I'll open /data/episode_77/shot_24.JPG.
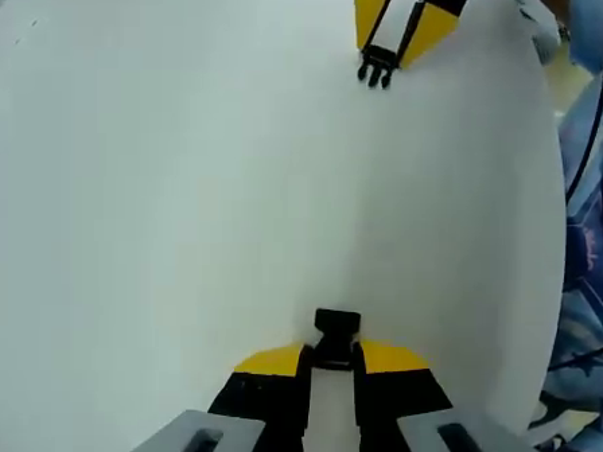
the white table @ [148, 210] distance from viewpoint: 139 mm
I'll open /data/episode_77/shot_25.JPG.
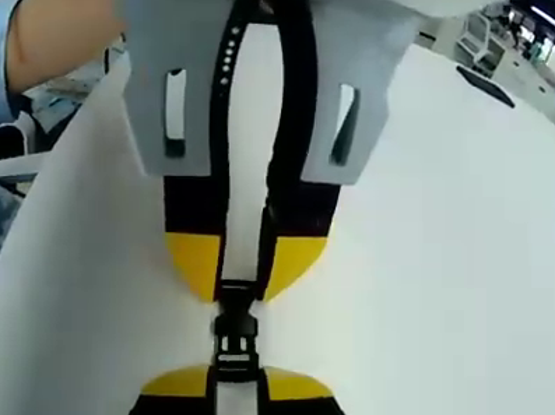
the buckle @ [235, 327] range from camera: 121 mm
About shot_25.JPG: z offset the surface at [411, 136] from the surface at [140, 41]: 191 mm
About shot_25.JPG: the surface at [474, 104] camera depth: 366 mm
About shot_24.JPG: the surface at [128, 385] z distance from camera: 123 mm
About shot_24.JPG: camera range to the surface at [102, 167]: 142 mm
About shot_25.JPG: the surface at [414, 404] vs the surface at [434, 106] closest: the surface at [414, 404]
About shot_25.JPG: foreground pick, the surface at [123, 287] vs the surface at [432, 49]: the surface at [123, 287]
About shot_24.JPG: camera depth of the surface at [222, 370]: 127 mm
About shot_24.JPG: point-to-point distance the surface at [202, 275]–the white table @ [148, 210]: 47 mm
